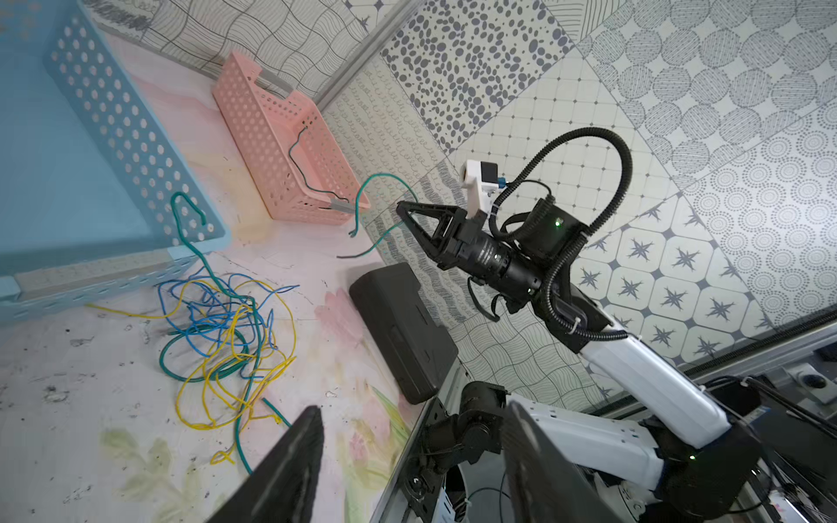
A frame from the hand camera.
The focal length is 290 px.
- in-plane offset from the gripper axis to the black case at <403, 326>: 0.6in left; 9.9in down
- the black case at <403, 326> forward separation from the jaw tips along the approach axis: 13.6in
